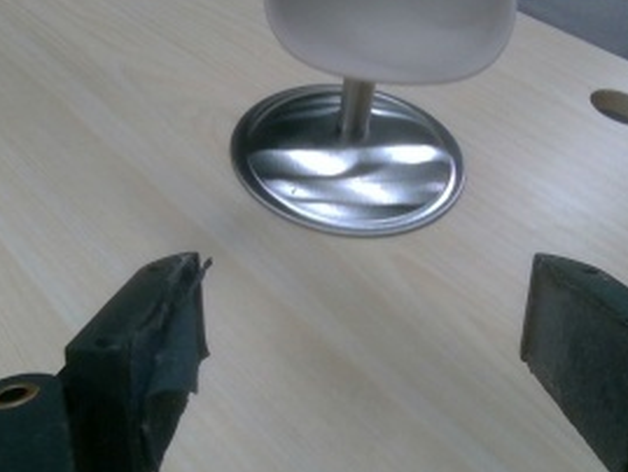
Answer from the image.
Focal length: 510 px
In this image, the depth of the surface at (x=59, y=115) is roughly 314 mm.
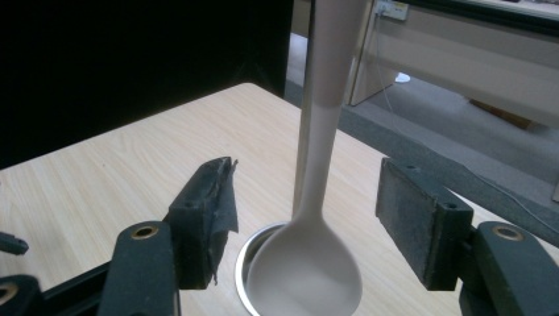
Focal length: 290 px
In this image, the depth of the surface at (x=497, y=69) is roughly 1266 mm.
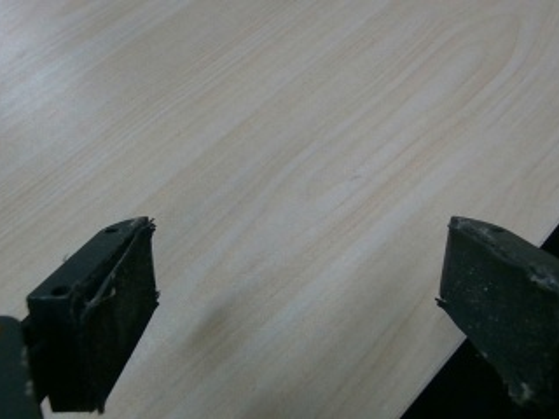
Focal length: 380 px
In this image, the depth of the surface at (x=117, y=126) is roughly 156 mm.
